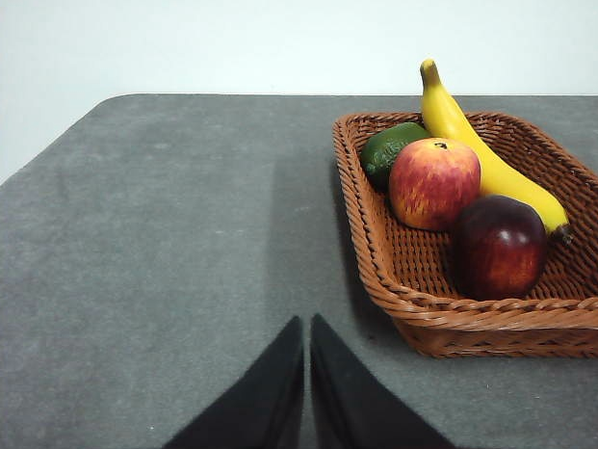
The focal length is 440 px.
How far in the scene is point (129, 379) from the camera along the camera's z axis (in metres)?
0.247

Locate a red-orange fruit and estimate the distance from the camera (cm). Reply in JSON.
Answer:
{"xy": [434, 182], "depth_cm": 32.2}

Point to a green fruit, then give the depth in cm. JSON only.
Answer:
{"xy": [389, 150], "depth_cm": 38.5}

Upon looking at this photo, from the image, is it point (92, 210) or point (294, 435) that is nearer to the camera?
point (294, 435)

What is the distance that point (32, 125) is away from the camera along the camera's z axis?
2.340 feet

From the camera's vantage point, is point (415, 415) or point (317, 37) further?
point (317, 37)

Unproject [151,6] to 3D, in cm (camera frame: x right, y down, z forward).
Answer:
(-20.8, -30.9, 62.6)

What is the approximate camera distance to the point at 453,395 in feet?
0.785

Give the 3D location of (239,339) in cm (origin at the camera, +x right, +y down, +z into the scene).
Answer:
(-3.7, 7.1, 27.2)

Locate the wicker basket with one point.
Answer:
(397, 281)

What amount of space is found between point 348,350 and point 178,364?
183 millimetres

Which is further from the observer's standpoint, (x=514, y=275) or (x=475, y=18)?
(x=475, y=18)

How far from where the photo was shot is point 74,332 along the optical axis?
0.275 meters

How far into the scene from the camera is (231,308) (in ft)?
0.964

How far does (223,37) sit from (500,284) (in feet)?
1.809

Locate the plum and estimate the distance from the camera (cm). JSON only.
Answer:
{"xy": [500, 246], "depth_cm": 25.9}

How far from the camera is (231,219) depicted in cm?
38.9

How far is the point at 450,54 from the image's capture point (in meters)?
0.682

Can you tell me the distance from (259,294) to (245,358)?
0.057 meters

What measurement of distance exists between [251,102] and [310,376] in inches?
19.99

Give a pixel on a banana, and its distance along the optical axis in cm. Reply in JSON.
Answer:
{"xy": [497, 173], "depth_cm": 35.8}

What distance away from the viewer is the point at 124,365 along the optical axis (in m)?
0.254
